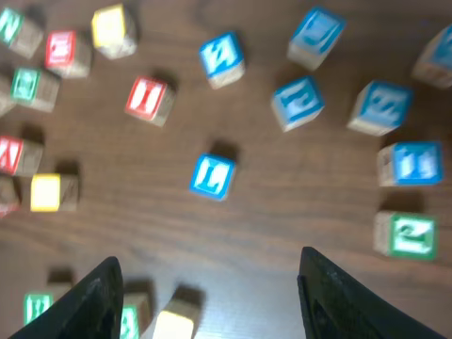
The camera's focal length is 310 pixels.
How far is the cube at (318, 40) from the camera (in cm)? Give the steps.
Actual span: about 3.1 cm
Endpoints: (299, 27), (331, 49)
Span in pixels = sqrt((331 - 299)^2 + (49 - 27)^2) = 39 px
Distance = focal length * actual span / span in pixels = 310 * 3.1 / 39 = 24.6 cm
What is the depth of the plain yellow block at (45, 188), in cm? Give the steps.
Actual span: about 3.4 cm
Endpoints: (45, 174), (45, 211)
Span in pixels = 211 - 174 = 37 px
Distance = focal length * actual span / span in pixels = 310 * 3.4 / 37 = 28.5 cm
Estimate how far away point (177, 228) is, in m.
0.287
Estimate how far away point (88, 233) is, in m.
0.305
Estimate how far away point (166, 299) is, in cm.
28.5
